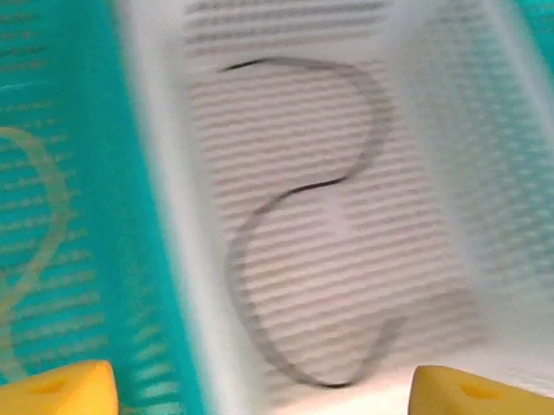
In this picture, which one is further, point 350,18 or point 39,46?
point 350,18

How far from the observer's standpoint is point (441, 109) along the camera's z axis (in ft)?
1.354

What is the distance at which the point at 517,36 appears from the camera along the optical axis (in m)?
0.364

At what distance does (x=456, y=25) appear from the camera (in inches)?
15.45

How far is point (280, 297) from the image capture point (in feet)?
1.192

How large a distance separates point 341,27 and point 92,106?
222mm

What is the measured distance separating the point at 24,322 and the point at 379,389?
24.3 centimetres

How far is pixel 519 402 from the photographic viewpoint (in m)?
0.076

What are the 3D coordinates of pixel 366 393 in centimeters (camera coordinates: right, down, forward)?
(6.2, 12.9, 35.6)

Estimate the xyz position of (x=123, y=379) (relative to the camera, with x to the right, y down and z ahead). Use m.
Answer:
(-0.097, 0.109, 0.320)

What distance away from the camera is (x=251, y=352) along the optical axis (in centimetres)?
34.5

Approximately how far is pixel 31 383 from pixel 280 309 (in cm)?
28.7

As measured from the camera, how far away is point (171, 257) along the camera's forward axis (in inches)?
10.12

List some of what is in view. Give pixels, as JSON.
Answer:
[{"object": "yellow cable", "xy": [29, 280]}, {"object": "single black cable", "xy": [238, 265]}]

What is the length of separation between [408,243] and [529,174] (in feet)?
0.325

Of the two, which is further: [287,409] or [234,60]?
[234,60]

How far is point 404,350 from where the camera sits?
37.2 centimetres

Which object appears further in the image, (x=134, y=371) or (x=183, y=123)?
(x=183, y=123)
